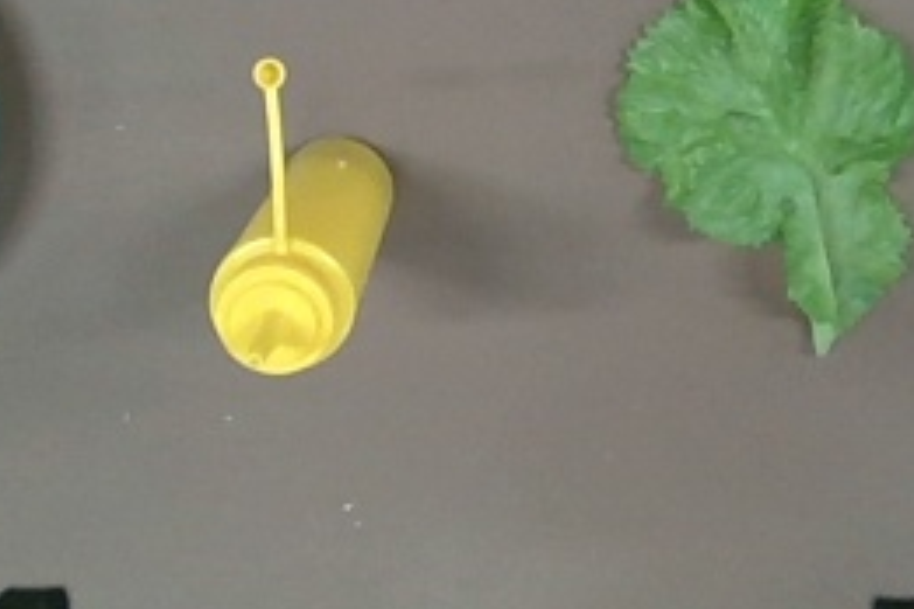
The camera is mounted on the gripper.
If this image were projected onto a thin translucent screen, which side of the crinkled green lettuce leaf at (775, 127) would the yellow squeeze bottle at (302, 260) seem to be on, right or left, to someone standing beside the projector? left
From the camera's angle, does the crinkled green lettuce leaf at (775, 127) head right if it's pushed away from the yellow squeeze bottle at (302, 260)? yes
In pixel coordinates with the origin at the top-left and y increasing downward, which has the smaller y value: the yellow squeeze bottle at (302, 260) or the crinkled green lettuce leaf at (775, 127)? the crinkled green lettuce leaf
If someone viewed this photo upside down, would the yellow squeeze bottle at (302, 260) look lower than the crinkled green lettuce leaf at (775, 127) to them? no
